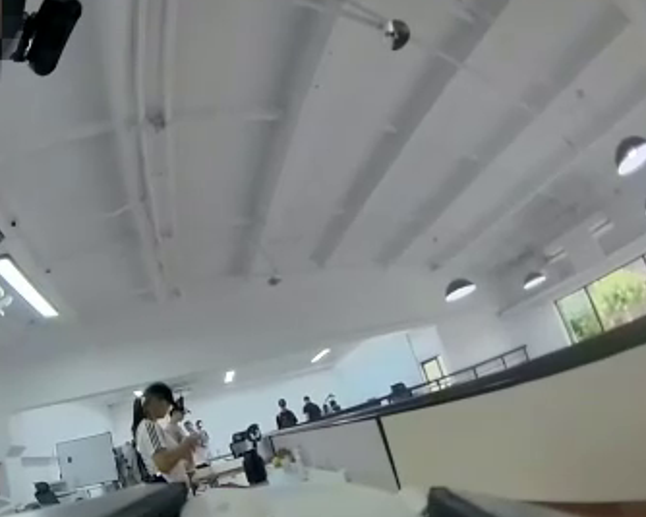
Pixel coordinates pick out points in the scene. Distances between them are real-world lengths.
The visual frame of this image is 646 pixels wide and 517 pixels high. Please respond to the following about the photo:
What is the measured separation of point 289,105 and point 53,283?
341.9 cm

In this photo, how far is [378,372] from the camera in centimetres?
543.0

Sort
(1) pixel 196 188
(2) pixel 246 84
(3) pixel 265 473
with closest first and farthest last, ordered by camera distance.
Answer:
(3) pixel 265 473 < (2) pixel 246 84 < (1) pixel 196 188

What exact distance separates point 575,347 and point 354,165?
3.538 metres

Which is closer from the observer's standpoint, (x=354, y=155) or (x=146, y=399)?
(x=146, y=399)

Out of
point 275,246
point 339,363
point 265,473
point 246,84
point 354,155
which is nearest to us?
point 265,473

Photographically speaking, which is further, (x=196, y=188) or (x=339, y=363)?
(x=339, y=363)

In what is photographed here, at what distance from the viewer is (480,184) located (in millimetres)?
4352

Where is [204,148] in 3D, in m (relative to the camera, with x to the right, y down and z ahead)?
(-1.110, -1.102, 2.746)

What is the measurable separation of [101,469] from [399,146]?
6.675m

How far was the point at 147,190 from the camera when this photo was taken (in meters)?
2.476

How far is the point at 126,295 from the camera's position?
145.59 inches

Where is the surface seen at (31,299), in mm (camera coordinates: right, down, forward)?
(-2907, 198, 2166)

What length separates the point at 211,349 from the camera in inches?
150.66

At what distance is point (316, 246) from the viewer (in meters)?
4.874

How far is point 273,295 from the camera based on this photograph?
457.4cm

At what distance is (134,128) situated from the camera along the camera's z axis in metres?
2.063

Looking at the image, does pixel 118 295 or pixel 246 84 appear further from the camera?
pixel 118 295

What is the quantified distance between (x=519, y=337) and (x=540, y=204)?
285.4cm

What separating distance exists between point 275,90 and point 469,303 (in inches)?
209.66

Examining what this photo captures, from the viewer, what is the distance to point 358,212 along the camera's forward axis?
4.211m

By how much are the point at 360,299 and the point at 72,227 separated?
13.945 feet

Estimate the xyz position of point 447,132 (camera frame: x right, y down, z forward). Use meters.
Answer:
(1.522, -1.606, 3.577)
